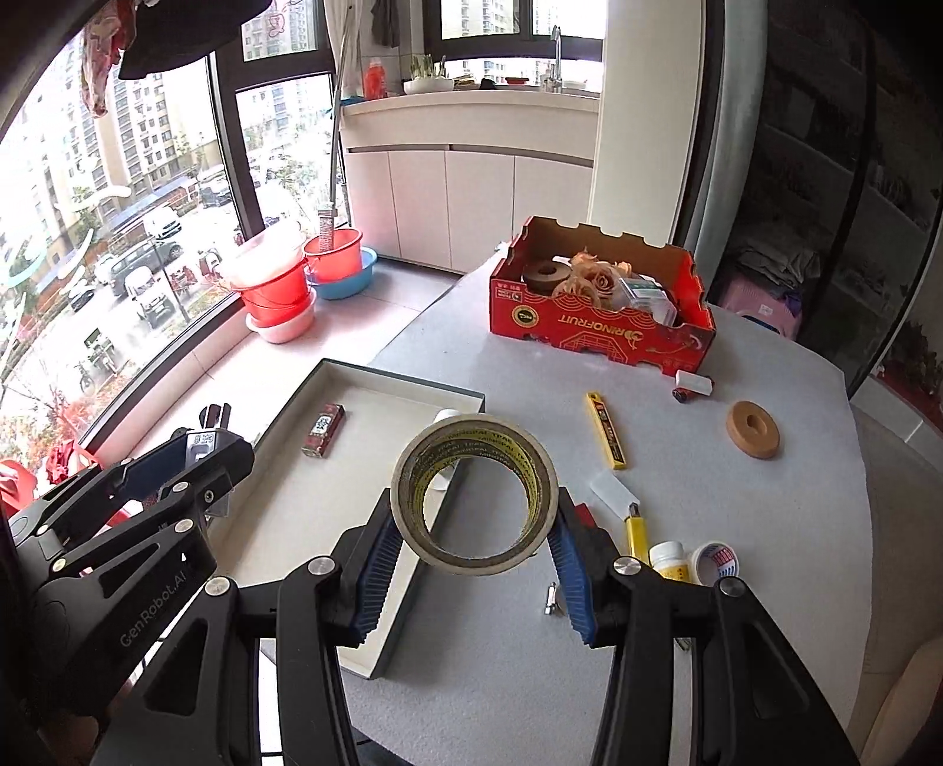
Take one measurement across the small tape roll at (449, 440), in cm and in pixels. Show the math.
Real span ~ 4.6 cm
Edge pixels: (391, 494), (557, 494)
Span in pixels = 557 - 391 = 166 px
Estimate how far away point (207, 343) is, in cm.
123.2
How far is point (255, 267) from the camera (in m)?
1.06
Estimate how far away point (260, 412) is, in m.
1.11
